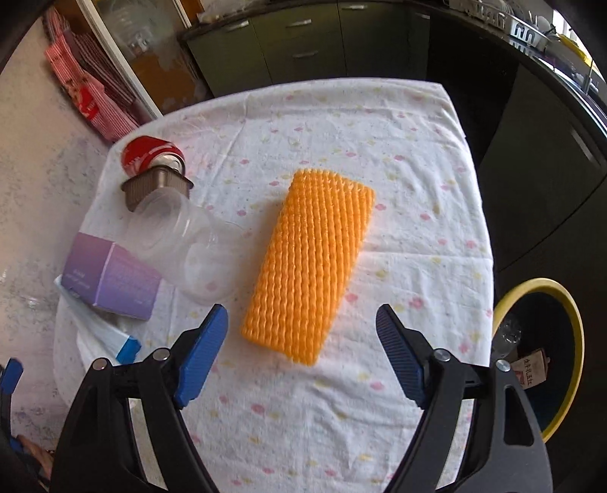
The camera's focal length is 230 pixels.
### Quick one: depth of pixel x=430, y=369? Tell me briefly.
Roughly 0.066m from the viewpoint.

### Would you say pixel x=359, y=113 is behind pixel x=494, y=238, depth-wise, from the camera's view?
nope

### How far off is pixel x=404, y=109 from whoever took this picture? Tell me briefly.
It's 0.235m away.

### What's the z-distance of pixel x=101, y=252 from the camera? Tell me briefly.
The depth is 0.137m.

